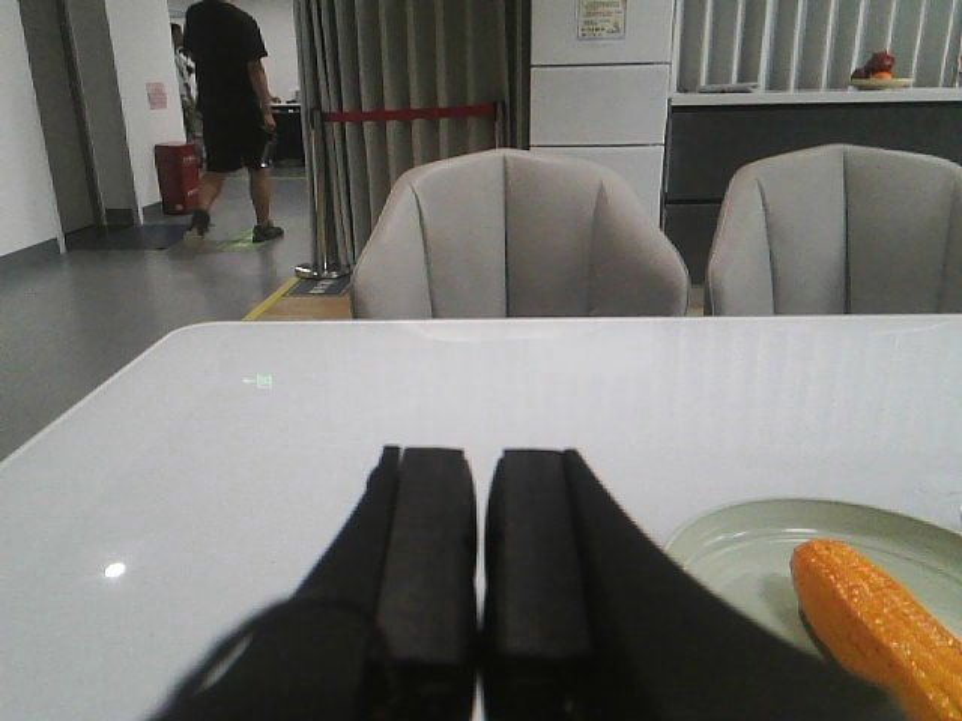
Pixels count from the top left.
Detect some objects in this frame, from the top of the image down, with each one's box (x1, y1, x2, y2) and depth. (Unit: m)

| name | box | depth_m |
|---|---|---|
| beige upholstered chair | [706, 144, 962, 315] | 1.157 |
| beige upholstered chair | [352, 149, 688, 318] | 1.155 |
| pale green plate | [666, 499, 962, 653] | 0.421 |
| orange bumpy vegetable | [791, 539, 962, 721] | 0.323 |

